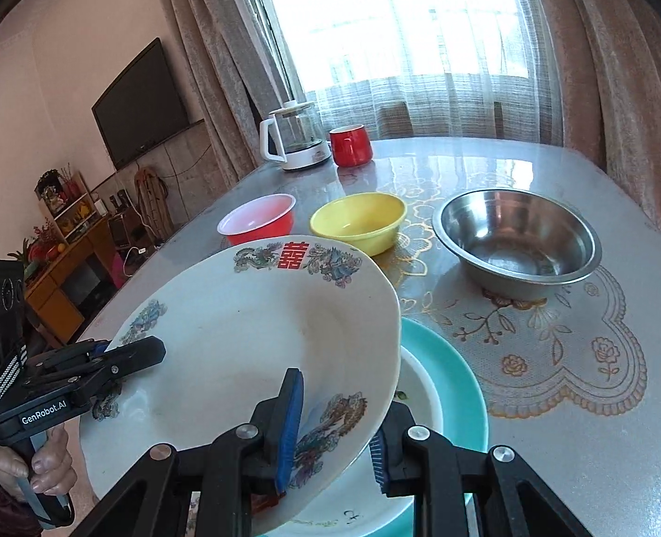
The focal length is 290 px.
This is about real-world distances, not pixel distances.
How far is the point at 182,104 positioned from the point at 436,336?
166.4cm

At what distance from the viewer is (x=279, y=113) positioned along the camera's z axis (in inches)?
24.42

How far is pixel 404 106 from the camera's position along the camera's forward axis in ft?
3.144

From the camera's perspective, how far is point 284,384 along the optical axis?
101mm

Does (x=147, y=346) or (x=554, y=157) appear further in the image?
(x=554, y=157)

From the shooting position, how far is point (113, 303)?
43.3 cm

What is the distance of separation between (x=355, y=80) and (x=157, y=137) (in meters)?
1.251

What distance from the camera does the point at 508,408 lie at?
0.153 metres

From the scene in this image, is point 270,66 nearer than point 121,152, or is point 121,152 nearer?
point 270,66

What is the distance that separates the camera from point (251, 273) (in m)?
0.197

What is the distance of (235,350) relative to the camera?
0.550ft

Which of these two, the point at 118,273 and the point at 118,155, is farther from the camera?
the point at 118,273

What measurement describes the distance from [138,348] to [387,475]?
0.168 m

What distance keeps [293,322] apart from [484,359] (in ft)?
0.486

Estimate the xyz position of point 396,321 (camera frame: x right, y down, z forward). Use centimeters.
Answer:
(2.6, 2.1, 11.2)

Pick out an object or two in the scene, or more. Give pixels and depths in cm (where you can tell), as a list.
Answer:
- glossy table [595,441]
- round teal plate [460,394]: 16.5 cm
- smaller white plate [412,394]
- steel bowl [517,240]: 27.1 cm
- red plastic bowl [259,219]

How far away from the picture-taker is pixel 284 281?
0.184 metres

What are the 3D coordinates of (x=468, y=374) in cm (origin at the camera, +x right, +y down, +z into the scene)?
(9.5, 7.1, 17.0)
